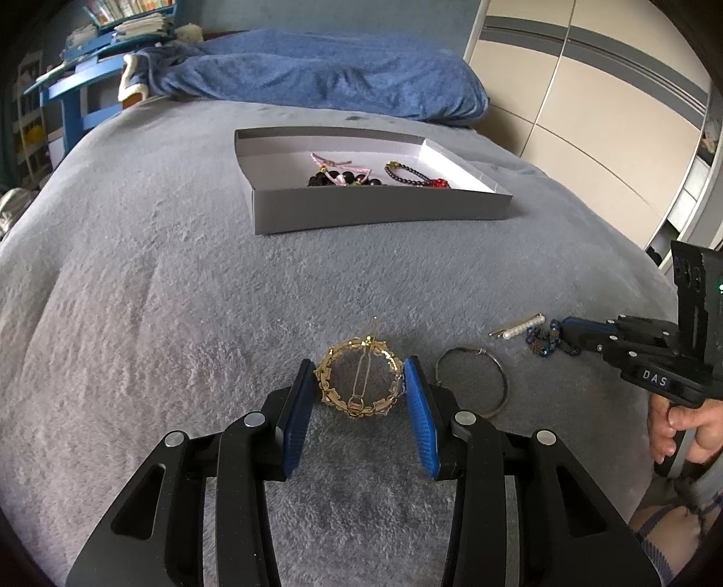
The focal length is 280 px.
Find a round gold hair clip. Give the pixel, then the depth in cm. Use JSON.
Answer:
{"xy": [359, 409], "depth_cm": 11.3}

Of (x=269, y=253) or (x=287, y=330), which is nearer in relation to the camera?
(x=287, y=330)

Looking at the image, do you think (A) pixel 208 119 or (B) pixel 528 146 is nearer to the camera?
(A) pixel 208 119

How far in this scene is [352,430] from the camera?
11.1cm

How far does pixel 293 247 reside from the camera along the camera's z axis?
0.614ft

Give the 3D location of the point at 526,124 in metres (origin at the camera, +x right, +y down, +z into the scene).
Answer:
(0.968, -1.020, 1.185)

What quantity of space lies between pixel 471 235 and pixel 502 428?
193 mm

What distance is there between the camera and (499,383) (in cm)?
14.1

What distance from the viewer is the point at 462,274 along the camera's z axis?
0.205 metres

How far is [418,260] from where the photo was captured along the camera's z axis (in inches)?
8.10

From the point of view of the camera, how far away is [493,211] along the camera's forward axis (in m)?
0.287

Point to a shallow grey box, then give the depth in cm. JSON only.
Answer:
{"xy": [380, 212], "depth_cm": 22.1}

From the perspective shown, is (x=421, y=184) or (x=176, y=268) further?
(x=421, y=184)

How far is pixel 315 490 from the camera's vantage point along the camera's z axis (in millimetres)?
88

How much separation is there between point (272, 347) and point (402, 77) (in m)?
1.104

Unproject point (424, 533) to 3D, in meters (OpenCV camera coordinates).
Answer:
(0.025, 0.094, 0.080)

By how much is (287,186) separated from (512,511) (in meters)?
0.299

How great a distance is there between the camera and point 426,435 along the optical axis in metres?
0.078

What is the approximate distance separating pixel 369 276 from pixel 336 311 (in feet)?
0.129

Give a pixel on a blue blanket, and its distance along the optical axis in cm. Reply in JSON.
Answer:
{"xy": [316, 77], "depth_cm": 71.8}

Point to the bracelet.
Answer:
(545,343)
